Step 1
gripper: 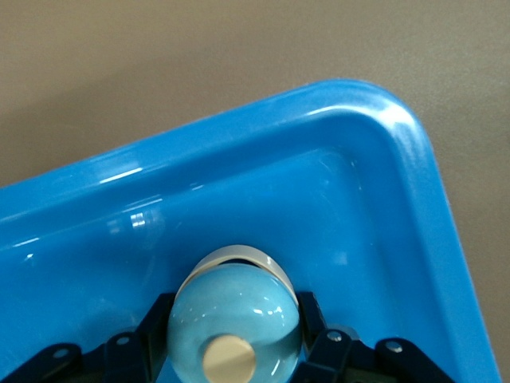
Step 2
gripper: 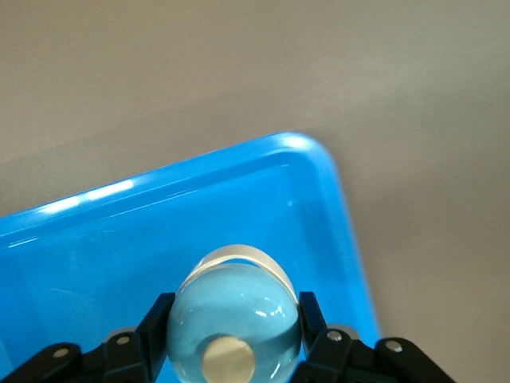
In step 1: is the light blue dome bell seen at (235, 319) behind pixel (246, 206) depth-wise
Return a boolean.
false
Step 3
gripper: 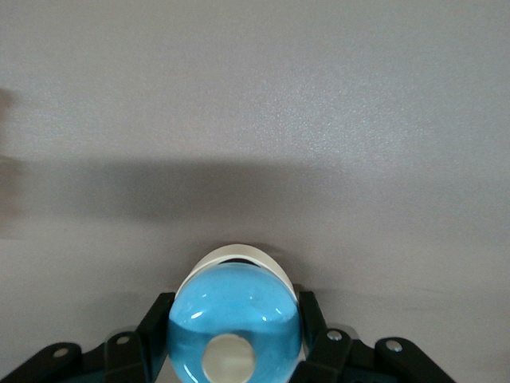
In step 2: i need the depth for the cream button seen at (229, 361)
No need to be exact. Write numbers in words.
eleven centimetres
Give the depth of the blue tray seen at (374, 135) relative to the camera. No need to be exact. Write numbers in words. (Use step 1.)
twelve centimetres
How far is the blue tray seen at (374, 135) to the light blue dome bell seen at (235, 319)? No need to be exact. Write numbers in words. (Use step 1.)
nine centimetres
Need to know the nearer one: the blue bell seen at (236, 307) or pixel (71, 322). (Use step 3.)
the blue bell seen at (236, 307)
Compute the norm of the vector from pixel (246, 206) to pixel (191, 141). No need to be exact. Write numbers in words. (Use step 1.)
five centimetres
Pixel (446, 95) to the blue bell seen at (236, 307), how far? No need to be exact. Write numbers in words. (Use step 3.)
fourteen centimetres
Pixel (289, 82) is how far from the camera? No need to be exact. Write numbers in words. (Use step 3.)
fifteen centimetres
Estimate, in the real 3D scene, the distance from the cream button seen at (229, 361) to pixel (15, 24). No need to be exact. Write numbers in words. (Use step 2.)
twenty-nine centimetres
